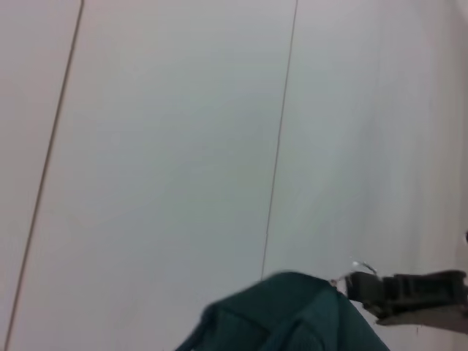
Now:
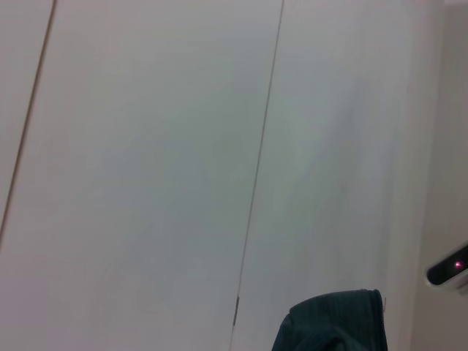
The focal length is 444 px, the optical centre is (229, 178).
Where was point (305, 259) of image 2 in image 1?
[327, 273]
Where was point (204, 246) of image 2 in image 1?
[221, 257]
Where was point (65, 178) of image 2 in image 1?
[86, 189]
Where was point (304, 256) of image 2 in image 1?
[326, 269]
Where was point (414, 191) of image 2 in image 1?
[444, 207]
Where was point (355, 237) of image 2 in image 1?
[380, 252]
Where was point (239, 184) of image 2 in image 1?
[255, 197]
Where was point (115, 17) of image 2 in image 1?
[131, 44]
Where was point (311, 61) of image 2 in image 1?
[325, 78]
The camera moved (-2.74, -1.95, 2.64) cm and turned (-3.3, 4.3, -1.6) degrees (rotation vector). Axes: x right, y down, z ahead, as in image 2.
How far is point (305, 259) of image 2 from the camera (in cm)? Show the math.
Match in image 1: (327, 273)
Lens distortion: small
With the camera's turn undone = (327, 273) rotated by (3.3, -4.3, 1.6) degrees = (289, 248)
Disparity in x = 289 - 305 = -16 px
Pixels from centre = 289 - 229 = 60 px
Depth = (focal length * move right - pixels from centre * move ahead) / disparity = (444 * (-2.74) - 60 * 2.64) / (-16) = (-1216.56 - 158.4) / (-16) = -1374.96 / (-16) = 85.9 cm
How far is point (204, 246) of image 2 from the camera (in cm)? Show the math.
Match in image 1: (221, 257)
Lens distortion: small
With the camera's turn undone = (221, 257) rotated by (3.3, -4.3, 1.6) degrees = (186, 230)
Disparity in x = 186 - 204 = -18 px
Pixels from centre = 186 - 229 = -43 px
Depth = (focal length * move right - pixels from centre * move ahead) / disparity = (444 * (-2.74) - (-43) * 2.64) / (-18) = (-1216.56 - (-113.52)) / (-18) = -1103.04 / (-18) = 61.3 cm
